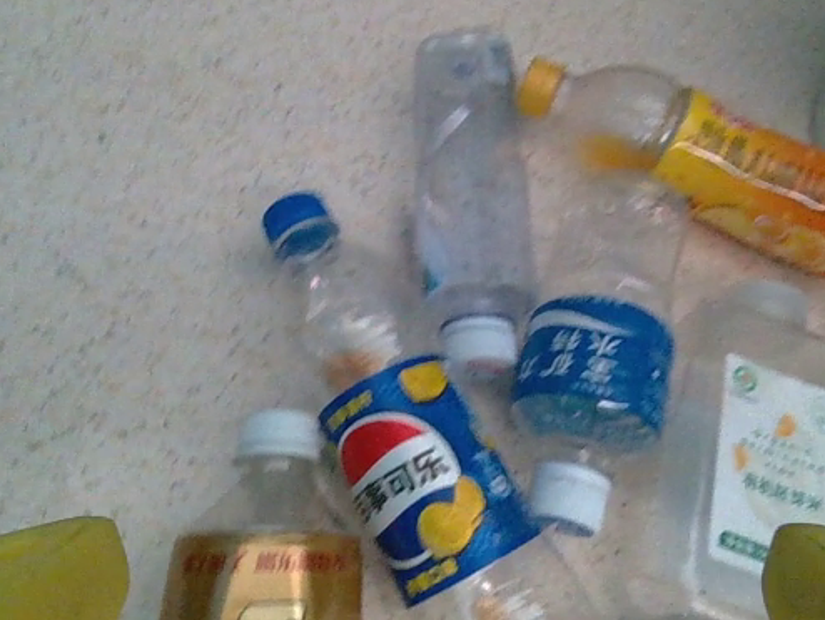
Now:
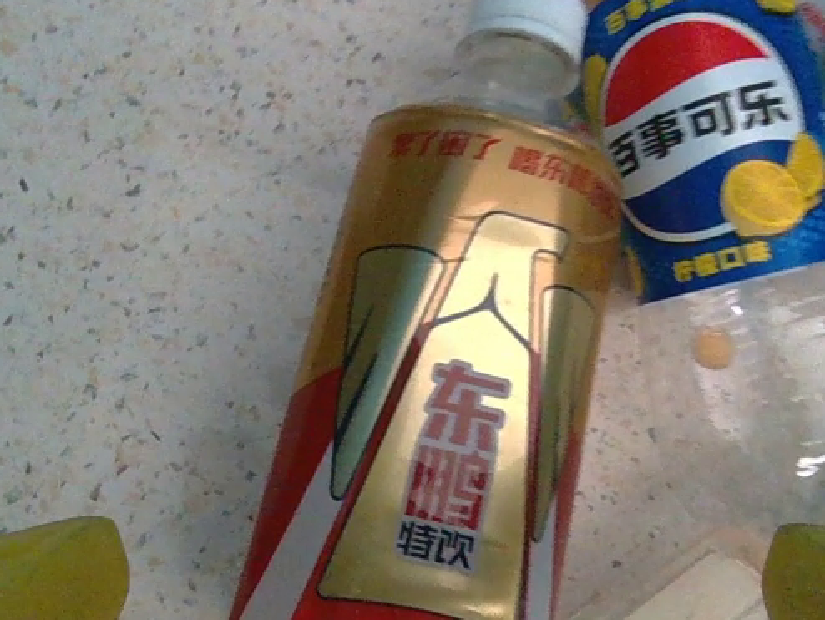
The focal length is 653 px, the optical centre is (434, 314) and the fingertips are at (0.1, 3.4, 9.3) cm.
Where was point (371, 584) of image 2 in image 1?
out of view
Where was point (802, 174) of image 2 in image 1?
[467, 505]
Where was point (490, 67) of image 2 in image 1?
[252, 479]
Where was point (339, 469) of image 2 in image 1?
out of view
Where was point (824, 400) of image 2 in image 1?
out of view
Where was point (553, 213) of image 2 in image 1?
[291, 592]
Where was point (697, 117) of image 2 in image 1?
[392, 482]
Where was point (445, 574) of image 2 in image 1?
out of view
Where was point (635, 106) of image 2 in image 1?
[357, 476]
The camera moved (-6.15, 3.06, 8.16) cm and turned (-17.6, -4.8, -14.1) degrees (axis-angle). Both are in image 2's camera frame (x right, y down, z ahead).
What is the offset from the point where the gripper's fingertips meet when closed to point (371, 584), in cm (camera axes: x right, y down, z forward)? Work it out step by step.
Same point in image 1: out of view, so can't triangulate
Depth by eye ≈ 11.7 cm
Right of the camera = (x - centre x) · depth / focal length = (371 - 434) · 11.7 / 653 = -1.1 cm
Down from the camera = (y - centre y) · depth / focal length = (584 - 314) · 11.7 / 653 = 4.8 cm
Offset = (right, down, depth) - fingertips = (-1.1, 4.8, 11.7) - (0.1, 3.4, 9.3) = (-1.2, 1.4, 2.4) cm
Would closing now pinch that exact spot? no
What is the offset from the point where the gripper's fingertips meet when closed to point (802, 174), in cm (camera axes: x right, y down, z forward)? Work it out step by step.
Same point in image 1: (467, 505)
Lens distortion: small
Corrected for the turn = (467, 505) rotated by (17.6, 4.8, 14.1) degrees = (498, 310)
Shift in x = 498 - 802 = -304 px
Pixels from centre = 498 - 434 = 64 px
Depth = (focal length · move right - pixels from centre · move ahead) / shift = (653 · (-6.15) - 64 · 8.16) / (-304) = (-4015.95 - 522.24) / (-304) = -4538.19 / (-304) = 14.9 cm
Right of the camera = (x - centre x) · depth / focal length = (802 - 434) · 14.9 / 653 = 8.4 cm
Down from the camera = (y - centre y) · depth / focal length = (174 - 314) · 14.9 / 653 = -3.2 cm
Offset = (right, down, depth) - fingertips = (8.4, -3.2, 14.9) - (0.1, 3.4, 9.3) = (8.3, -6.6, 5.6) cm
Would closing now pinch that exact spot? no
